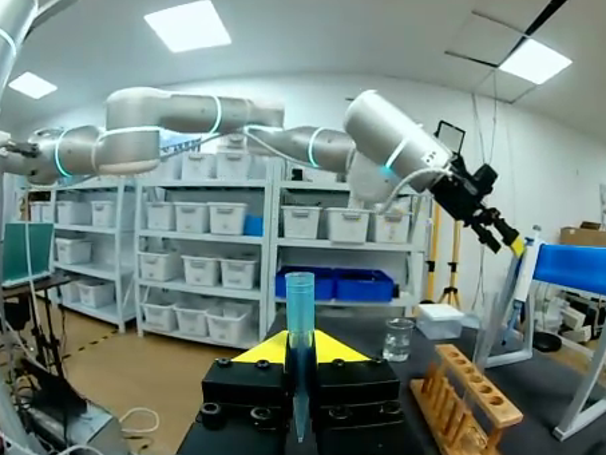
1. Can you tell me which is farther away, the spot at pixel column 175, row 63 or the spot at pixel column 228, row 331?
The spot at pixel column 175, row 63.
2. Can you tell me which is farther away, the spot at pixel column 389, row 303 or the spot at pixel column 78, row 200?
The spot at pixel column 78, row 200.
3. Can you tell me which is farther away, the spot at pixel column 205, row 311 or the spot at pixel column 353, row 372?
The spot at pixel column 205, row 311.
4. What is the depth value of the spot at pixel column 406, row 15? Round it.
156 centimeters.
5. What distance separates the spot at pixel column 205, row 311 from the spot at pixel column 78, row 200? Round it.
232 centimeters.
